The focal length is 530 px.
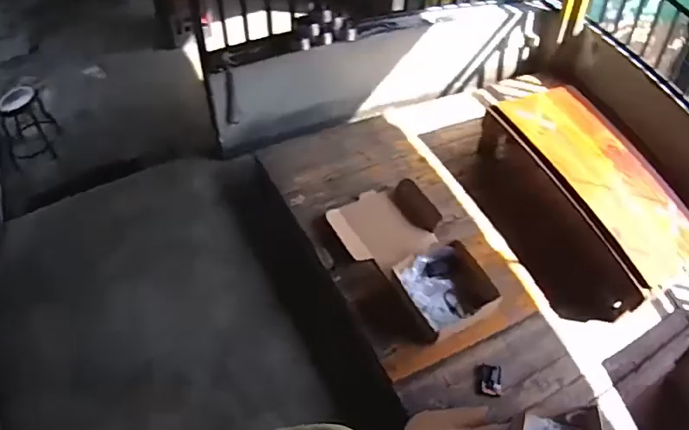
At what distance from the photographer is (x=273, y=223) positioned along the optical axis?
74.60 inches

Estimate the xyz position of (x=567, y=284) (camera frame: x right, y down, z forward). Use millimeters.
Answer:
(787, 209, 1737)

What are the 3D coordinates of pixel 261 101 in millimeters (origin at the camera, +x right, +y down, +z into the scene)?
(-310, -448, 2038)

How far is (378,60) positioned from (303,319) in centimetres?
112.3

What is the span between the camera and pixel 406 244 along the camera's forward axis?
69.42 inches

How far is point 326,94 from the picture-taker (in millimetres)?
2126

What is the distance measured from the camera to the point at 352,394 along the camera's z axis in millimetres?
1535

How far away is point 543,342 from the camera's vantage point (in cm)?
163.7

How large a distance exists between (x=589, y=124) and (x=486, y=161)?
0.496 m

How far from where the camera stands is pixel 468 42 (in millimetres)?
2419

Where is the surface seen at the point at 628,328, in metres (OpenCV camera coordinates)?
(1.002, 0.338, 1.628)

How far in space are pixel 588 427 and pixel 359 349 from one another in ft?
2.514

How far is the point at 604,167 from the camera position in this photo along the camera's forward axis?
5.996ft

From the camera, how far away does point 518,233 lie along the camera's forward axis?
1.851 metres

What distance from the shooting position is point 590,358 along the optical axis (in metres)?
1.604

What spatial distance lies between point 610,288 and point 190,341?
1467mm
